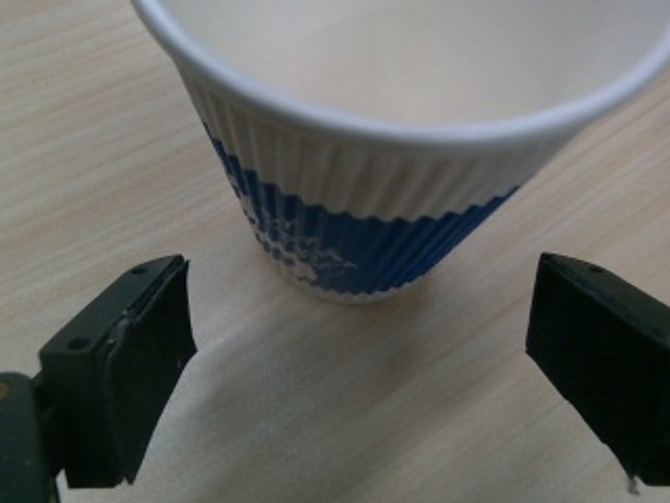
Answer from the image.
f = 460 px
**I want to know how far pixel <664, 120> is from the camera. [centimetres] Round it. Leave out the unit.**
17

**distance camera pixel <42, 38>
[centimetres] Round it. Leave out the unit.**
17

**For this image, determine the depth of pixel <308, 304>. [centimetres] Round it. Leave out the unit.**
13

